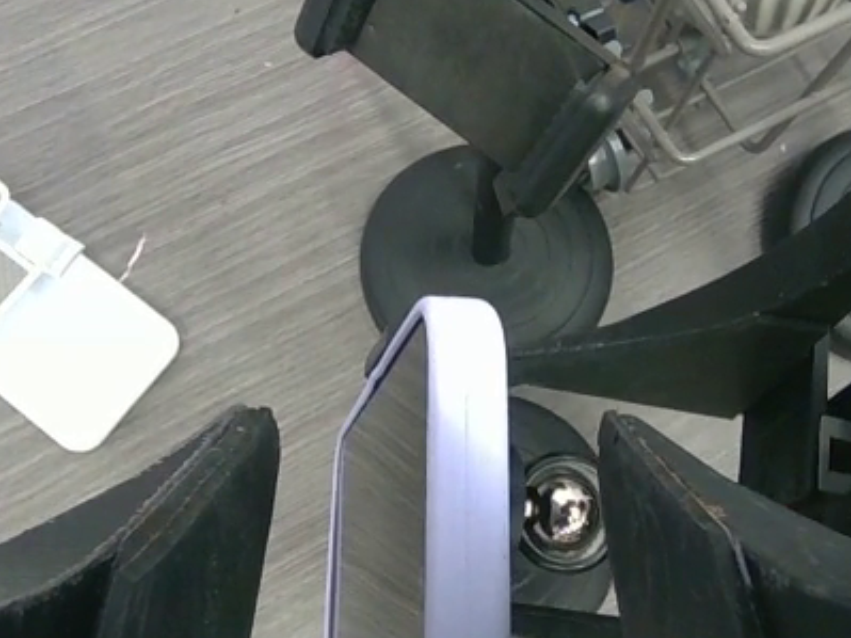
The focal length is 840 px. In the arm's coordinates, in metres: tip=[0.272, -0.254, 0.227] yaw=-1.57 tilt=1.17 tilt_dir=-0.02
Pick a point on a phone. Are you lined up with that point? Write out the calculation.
Phone: at (436, 440)
Spot straight below the gripper: (435, 435)
Error right in the image: about -0.001 m
Error up in the image: about -0.006 m
Image right, in the arm's axes = (cos(yaw), sin(yaw)) = (cos(-1.57), sin(-1.57)) = (0.001, -1.000)
Image up, in the arm's axes = (-sin(yaw), cos(yaw)) = (1.000, 0.001)
Move = error right * image right + error up * image up = -0.001 * (0.001, -1.000) + (-0.006) * (1.000, 0.001) = (-0.006, 0.001) m
New position = tip + move = (0.272, -0.254) + (-0.006, 0.001) = (0.266, -0.253) m
Distance to move = sqrt((-0.006)^2 + 0.001^2) = 0.006 m
Lined up (within 0.02 m)? 0.006 < 0.02, so yes
